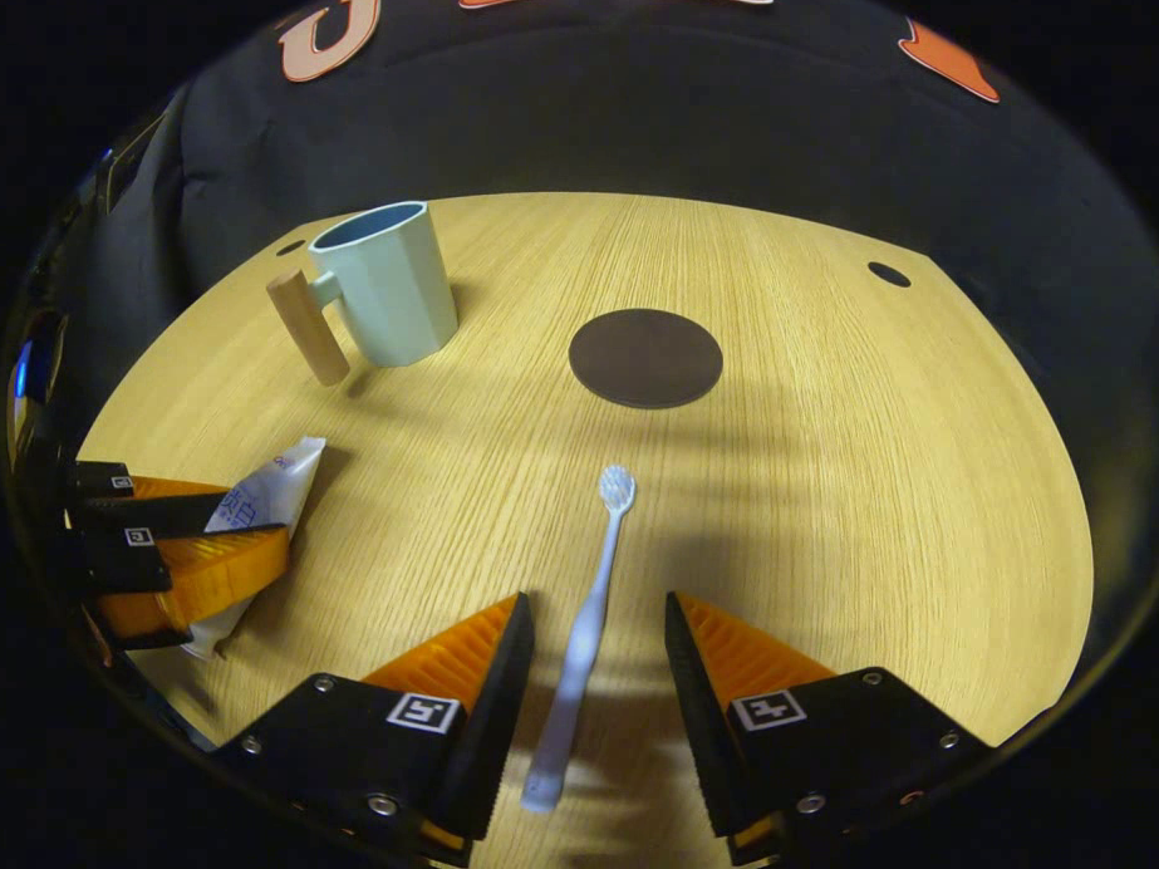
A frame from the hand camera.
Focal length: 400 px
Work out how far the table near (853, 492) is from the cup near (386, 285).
27.6 cm
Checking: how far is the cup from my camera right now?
18.9 cm
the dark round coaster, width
9.3 cm
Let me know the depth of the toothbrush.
13.2 cm
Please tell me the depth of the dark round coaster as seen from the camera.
23.5 cm
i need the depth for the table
16.9 cm
